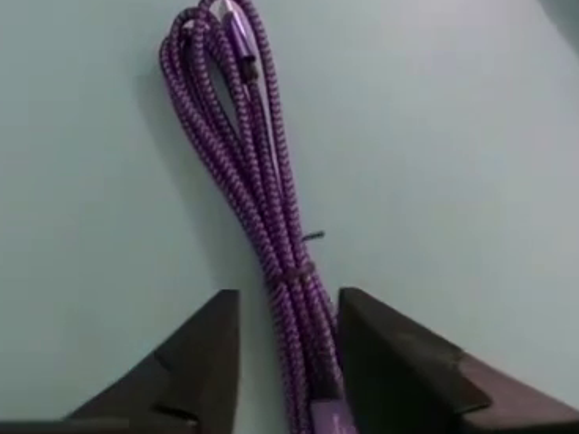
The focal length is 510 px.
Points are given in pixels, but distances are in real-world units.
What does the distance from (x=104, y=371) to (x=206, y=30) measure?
0.107 metres

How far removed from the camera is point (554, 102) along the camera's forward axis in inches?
8.35

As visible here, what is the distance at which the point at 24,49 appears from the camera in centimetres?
16.2

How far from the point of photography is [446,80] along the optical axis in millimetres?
202

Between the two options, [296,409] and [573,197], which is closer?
[296,409]

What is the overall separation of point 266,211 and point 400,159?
5.8 cm

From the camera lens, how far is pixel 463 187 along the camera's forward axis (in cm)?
18.8

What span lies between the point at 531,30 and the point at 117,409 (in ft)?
0.745

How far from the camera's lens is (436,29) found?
209 millimetres

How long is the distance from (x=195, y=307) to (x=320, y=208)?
0.052 meters

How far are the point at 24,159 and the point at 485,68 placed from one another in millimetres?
174

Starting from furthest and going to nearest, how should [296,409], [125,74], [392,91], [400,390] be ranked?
[392,91]
[125,74]
[296,409]
[400,390]

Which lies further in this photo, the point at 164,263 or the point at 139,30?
the point at 139,30

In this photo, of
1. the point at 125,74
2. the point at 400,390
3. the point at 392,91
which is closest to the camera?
the point at 400,390

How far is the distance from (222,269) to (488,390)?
0.331 feet

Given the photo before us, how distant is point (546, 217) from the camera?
0.193 meters

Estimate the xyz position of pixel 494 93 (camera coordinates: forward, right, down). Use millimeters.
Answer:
(206, 80, -48)

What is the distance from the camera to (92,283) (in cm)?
14.5

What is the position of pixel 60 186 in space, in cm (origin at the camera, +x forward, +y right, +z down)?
(15.1, -7.0, -0.9)

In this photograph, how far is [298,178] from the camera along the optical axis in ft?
0.566

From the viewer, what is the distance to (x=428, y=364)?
2.89 inches

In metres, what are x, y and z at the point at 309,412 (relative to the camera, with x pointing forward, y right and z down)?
(0.141, 0.005, 0.054)

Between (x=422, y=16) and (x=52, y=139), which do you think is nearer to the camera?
(x=52, y=139)
